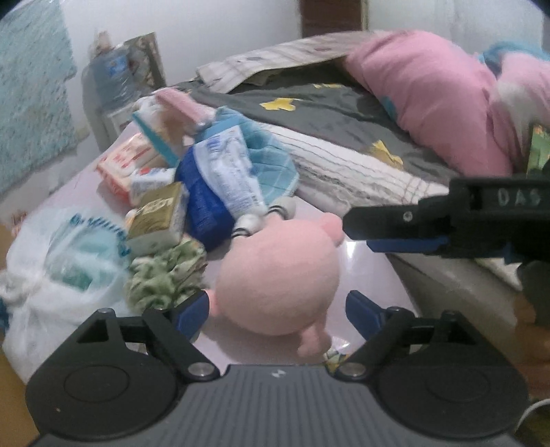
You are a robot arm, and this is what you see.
Input: Quick one: depth of point (87, 144)?
Output: Roughly 1349 mm.
Input: Report the depth value at point (399, 62).
Output: Roughly 328 mm.
Input: How far from the camera would you say point (105, 100) is?
Output: Roughly 1184 mm.
Input: What's the distance to point (197, 50) from the camera position?
Output: Roughly 1551 mm.
Input: Which is at a greater distance from the camera, point (315, 181) or point (205, 101)?
Output: Point (205, 101).
Input: Tell me if point (374, 41) is nearer to the camera than 830 mm. Write 1 for yes and 0 for no.
Output: 1
